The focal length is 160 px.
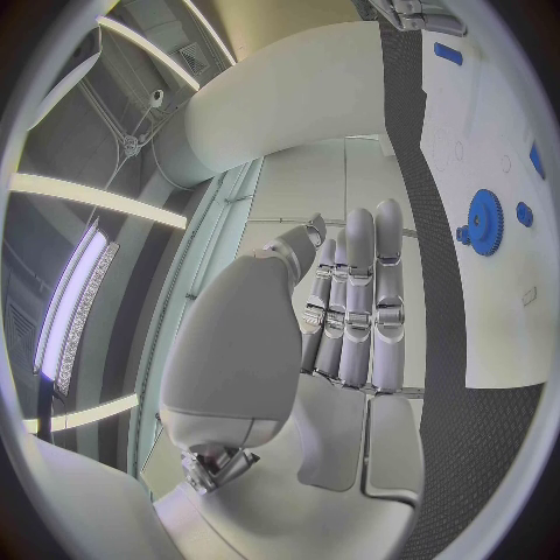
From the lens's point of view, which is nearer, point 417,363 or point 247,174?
point 417,363

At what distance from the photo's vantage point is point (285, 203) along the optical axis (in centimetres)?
138.2

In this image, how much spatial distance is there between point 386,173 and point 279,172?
1052 millimetres

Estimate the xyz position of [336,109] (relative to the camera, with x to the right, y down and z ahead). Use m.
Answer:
(0.352, -0.903, 0.770)

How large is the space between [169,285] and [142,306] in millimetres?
448

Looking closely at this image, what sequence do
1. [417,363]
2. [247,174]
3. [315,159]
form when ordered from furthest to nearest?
[247,174] → [315,159] → [417,363]

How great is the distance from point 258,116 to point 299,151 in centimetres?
69.3

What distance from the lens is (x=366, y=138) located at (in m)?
1.228

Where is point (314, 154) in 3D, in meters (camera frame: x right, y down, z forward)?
(0.327, -1.050, 1.423)

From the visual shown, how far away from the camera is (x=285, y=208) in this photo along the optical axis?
4.490 feet

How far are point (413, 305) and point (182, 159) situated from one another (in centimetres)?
232.8

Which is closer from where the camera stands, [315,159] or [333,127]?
[333,127]

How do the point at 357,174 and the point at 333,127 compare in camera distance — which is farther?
the point at 357,174

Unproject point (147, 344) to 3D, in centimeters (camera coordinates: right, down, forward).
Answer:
(-144.5, 53.9, 129.0)

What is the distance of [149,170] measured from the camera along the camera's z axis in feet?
4.183

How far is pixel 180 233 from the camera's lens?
1.554m

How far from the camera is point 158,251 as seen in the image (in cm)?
153.5

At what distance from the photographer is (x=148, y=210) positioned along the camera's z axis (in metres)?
1.002

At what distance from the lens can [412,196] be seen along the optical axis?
319 millimetres

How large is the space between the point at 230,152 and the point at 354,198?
1.151 metres

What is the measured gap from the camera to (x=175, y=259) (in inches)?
58.45

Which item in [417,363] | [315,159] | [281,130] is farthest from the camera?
[315,159]

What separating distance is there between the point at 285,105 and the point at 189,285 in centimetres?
172.8
